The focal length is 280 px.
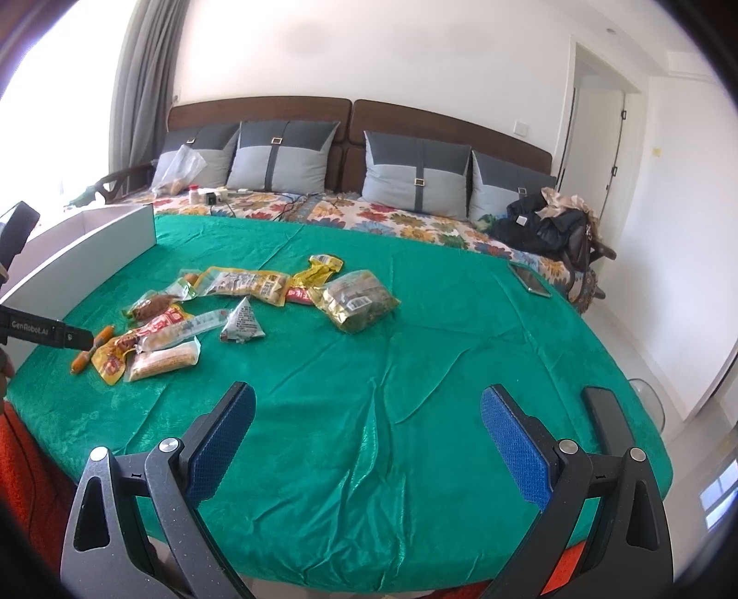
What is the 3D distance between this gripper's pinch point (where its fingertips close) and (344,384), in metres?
0.178

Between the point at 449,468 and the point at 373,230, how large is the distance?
0.902m

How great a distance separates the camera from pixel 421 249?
27.48 inches

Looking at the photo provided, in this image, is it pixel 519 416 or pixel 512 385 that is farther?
pixel 512 385

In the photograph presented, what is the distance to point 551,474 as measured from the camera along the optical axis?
54 mm

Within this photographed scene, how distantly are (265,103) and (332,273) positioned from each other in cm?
149.9

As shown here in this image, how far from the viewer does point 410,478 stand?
0.212 m

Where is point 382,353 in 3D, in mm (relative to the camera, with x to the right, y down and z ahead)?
(24, 60, 350)

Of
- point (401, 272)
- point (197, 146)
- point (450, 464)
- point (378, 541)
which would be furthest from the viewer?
point (197, 146)

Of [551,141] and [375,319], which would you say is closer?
[375,319]

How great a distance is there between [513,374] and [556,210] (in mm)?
1285

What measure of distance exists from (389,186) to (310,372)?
1.255m

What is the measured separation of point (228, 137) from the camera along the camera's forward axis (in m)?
1.307

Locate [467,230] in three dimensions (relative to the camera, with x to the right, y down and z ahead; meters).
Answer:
(0.501, -0.359, 1.268)

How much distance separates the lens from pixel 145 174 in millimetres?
1372

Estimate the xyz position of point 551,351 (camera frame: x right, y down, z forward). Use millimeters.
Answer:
(318, 78, 399)

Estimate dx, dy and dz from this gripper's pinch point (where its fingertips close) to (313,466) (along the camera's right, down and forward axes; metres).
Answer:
(-0.044, 0.101, 0.083)

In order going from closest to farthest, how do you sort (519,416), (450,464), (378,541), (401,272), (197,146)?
1. (519,416)
2. (378,541)
3. (450,464)
4. (401,272)
5. (197,146)

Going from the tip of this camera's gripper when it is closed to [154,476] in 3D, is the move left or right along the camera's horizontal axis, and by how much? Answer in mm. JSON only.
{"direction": "left", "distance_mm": 56}

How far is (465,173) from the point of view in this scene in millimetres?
1367

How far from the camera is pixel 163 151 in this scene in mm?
1259

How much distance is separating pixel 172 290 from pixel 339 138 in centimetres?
139.1

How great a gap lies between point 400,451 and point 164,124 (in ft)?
7.537

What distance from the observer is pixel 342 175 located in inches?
58.71

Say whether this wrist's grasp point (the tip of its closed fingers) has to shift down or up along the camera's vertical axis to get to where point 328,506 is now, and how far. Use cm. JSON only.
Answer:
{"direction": "down", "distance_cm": 12.2}

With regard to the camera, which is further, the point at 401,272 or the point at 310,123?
the point at 310,123

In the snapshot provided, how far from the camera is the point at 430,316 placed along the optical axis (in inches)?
17.27
